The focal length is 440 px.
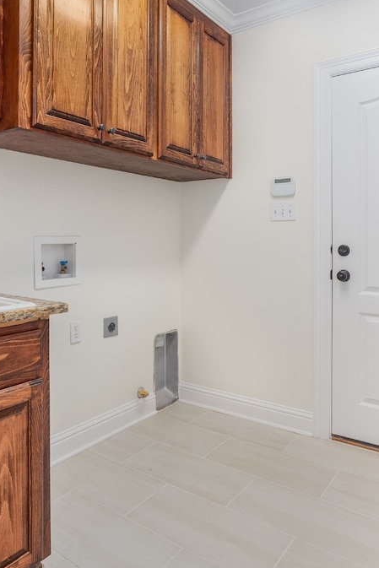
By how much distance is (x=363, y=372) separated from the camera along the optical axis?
8.02 ft

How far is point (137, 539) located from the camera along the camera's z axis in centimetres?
169

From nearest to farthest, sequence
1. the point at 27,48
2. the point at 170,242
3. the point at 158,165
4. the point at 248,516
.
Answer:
the point at 27,48 < the point at 248,516 < the point at 158,165 < the point at 170,242

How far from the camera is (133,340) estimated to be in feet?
8.81

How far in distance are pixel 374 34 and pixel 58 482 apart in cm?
270

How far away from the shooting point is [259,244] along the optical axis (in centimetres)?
271

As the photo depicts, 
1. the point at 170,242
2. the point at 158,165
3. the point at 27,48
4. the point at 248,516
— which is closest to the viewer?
the point at 27,48

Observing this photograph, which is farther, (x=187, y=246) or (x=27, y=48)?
(x=187, y=246)

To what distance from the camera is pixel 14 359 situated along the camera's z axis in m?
1.32

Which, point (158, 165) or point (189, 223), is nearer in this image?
point (158, 165)

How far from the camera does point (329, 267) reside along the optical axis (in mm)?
2480

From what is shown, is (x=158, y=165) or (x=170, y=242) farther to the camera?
(x=170, y=242)

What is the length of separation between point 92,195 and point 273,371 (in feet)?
4.88

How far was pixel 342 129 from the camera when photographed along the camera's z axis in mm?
2374

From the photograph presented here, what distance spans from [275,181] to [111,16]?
1.29 m

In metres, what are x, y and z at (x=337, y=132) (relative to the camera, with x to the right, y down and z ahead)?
(0.81, -0.83, 2.39)

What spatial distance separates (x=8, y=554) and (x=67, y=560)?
0.29 m

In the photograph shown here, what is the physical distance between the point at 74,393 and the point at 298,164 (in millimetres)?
1767

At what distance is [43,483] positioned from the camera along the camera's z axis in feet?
4.72

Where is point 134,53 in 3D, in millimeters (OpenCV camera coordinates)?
(-253, -1065, 1943)

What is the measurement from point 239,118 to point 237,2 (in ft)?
2.13

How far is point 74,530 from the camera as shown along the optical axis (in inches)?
68.1

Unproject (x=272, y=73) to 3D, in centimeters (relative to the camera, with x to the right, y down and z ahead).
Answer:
(50, -127, 257)
